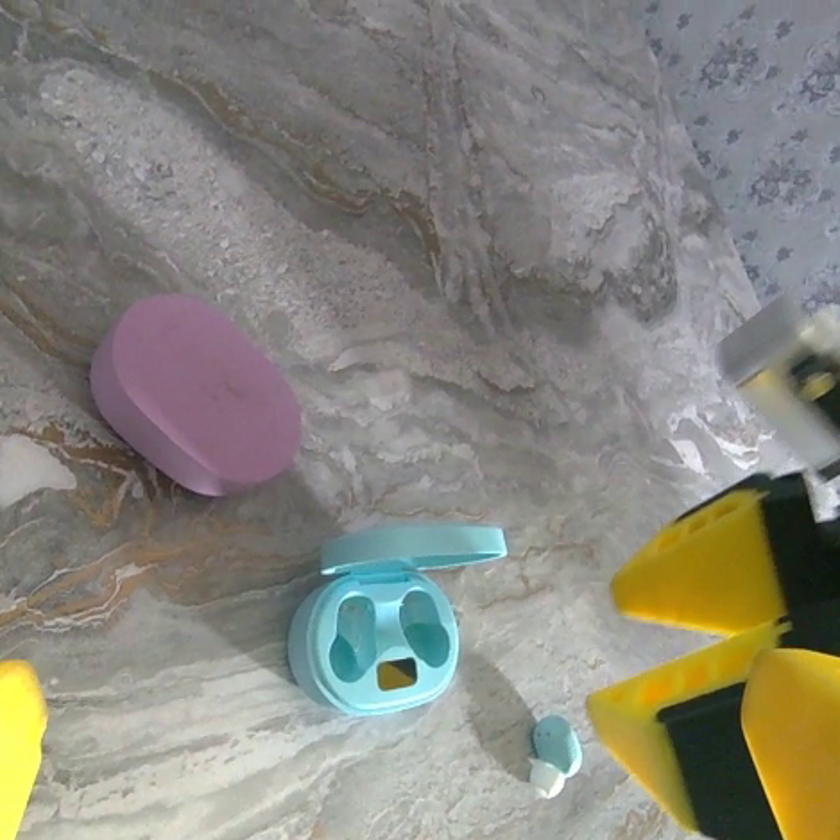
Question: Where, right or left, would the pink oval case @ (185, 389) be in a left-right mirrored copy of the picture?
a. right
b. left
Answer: a.

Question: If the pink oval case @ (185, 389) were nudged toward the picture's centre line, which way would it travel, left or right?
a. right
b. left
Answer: a.

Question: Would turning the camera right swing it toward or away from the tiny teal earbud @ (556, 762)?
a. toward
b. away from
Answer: a.

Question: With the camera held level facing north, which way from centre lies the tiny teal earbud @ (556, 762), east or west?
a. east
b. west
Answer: a.

